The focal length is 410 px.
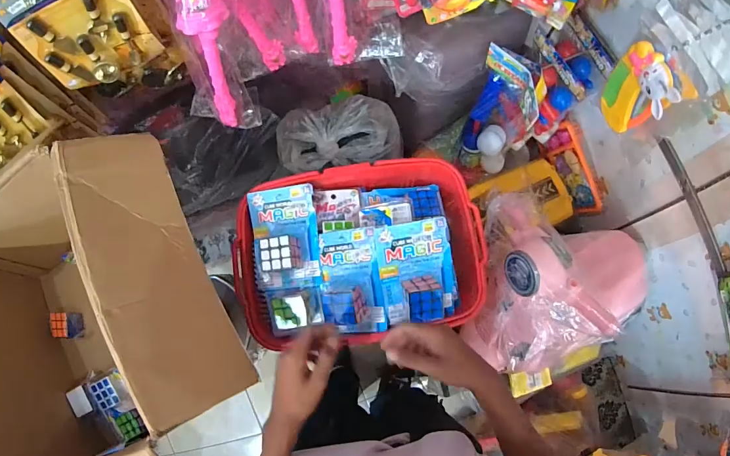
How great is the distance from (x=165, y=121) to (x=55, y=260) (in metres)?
0.519

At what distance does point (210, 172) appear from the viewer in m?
1.034

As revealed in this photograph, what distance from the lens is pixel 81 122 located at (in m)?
0.717

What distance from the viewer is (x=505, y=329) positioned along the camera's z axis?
792 mm

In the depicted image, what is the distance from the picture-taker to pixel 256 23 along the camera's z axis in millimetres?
661

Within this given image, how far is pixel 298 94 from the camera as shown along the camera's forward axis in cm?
136.7

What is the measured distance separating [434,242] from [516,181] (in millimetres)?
606

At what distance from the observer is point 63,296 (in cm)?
70.9

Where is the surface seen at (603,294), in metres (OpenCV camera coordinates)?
(0.593, 0.169, 0.868)

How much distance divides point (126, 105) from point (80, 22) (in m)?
0.550

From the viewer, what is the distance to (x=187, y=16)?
1.577 ft

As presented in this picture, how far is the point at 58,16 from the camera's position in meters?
0.414

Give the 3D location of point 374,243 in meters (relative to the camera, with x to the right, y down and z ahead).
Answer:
(0.015, 0.025, 0.629)

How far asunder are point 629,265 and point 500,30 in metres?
0.700

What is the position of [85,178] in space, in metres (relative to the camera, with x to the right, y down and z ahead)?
(-0.388, -0.064, 0.462)

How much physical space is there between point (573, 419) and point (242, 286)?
3.529 feet

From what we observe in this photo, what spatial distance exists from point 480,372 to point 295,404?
0.218 m

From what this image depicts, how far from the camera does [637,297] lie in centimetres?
90.3
